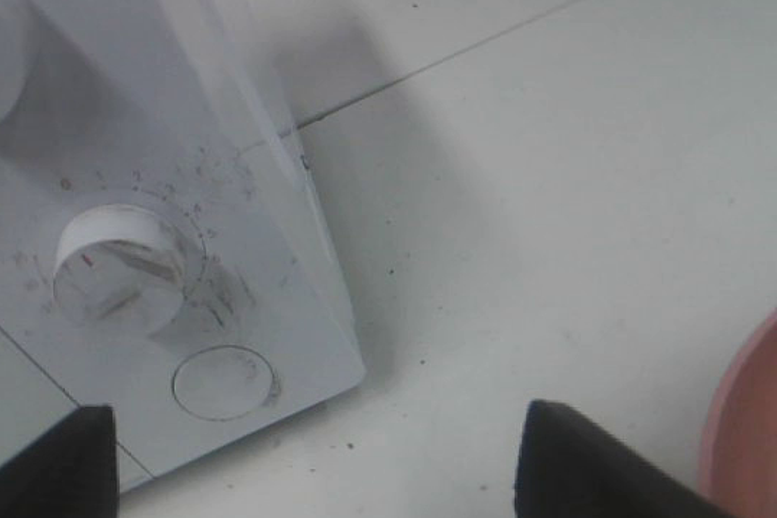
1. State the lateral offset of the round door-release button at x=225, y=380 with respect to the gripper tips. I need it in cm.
Looks like 2.9 centimetres left.
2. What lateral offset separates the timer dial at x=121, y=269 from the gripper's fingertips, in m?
0.052 metres left or so.
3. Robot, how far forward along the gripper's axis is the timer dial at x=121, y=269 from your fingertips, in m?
About 0.087 metres.
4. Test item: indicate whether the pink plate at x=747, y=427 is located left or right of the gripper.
Pretty sure it's right.
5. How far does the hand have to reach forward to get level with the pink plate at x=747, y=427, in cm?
6.2 centimetres.
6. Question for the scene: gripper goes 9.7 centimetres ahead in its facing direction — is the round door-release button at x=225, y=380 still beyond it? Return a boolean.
True
